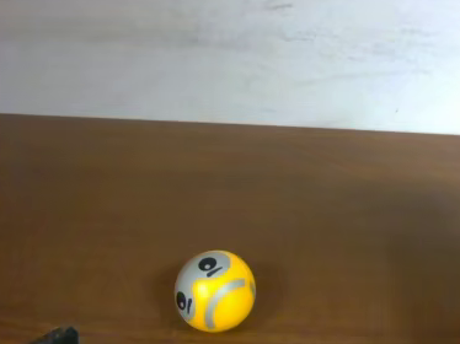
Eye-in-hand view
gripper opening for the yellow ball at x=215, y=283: 0.057 metres
